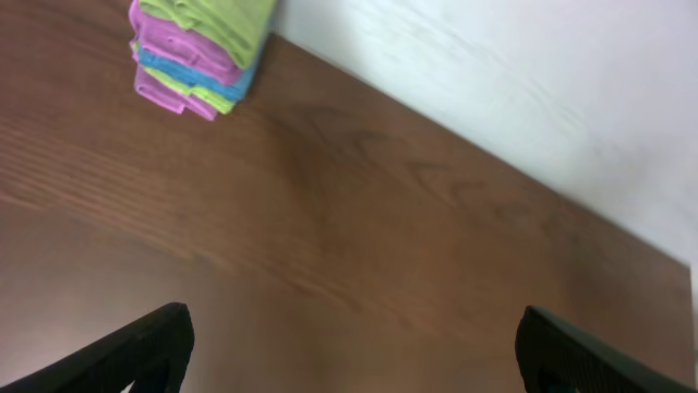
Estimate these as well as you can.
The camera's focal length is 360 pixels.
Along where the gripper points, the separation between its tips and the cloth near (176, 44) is 33 cm.
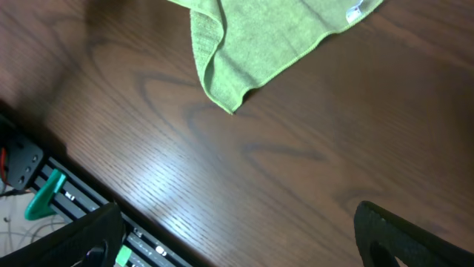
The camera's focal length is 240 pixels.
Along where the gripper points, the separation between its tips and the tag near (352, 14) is 29 cm.
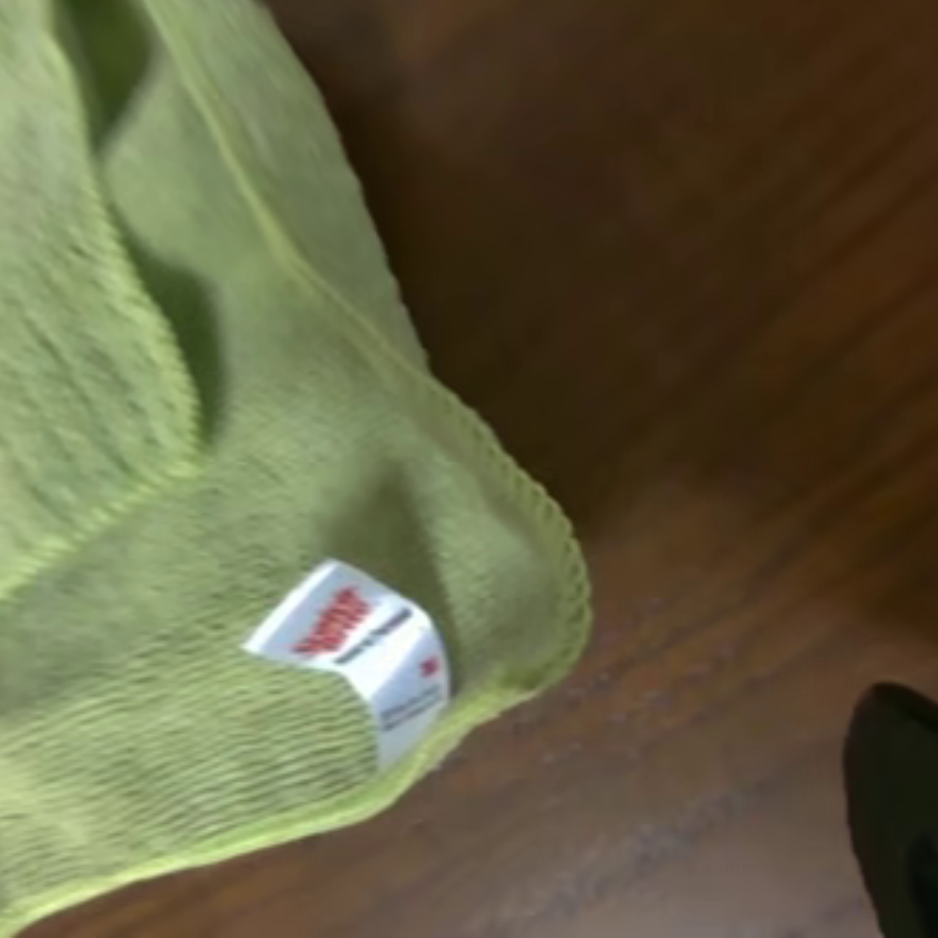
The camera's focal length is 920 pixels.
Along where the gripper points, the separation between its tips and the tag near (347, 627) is 5 cm.
